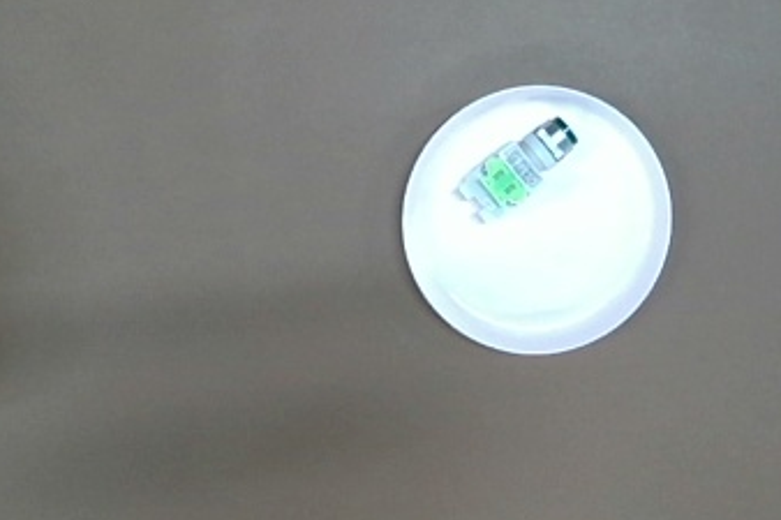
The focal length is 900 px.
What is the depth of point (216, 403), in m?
0.647
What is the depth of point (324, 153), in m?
0.620
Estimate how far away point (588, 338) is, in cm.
62.6
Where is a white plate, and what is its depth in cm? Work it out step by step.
Pixel: (541, 280)
Edges: (403, 219), (671, 219)
Apparent span = 671 - 403 = 268 px
Actual span: about 18.5 cm
Depth = focal length * actual span / apparent span = 900 * 18.5 / 268 = 62.1 cm
